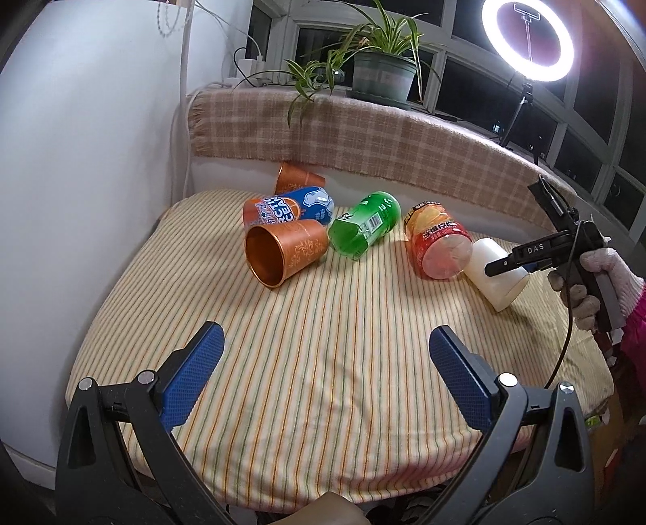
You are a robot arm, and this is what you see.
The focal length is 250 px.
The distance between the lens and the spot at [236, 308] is 0.25 m.
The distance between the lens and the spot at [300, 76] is 0.32 m.
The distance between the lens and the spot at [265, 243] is 0.30 m.
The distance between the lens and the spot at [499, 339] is 0.26 m.
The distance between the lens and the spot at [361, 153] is 0.41 m.
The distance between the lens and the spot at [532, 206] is 0.42 m.
